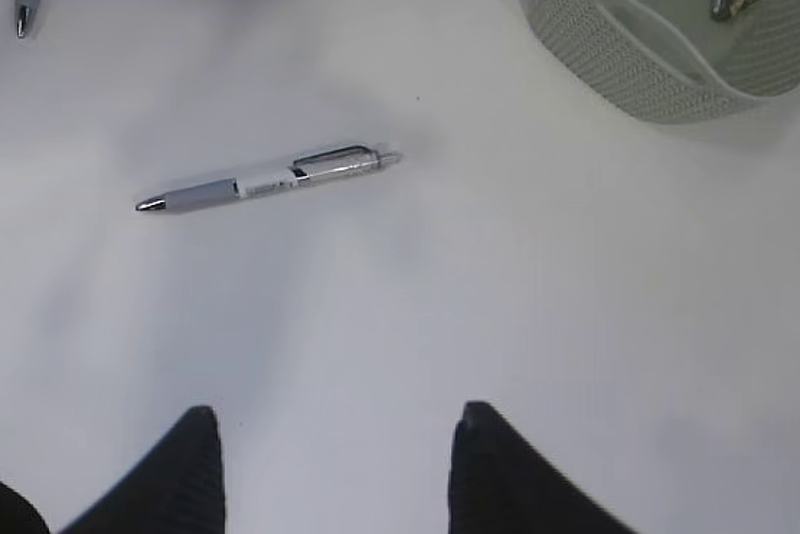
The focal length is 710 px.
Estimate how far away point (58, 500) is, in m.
0.37
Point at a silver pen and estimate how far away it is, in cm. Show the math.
Position in the image: (349, 162)
Opposite edges: (139, 210), (394, 152)
Apparent span = √((394 - 139)² + (210 - 152)²) = 262 px
True span ≈ 14.7 cm
Distance from the camera = focal length · true span / apparent span = 710 · 14.7 / 262 = 39.8 cm
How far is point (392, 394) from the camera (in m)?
0.40
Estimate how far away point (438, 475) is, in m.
0.40
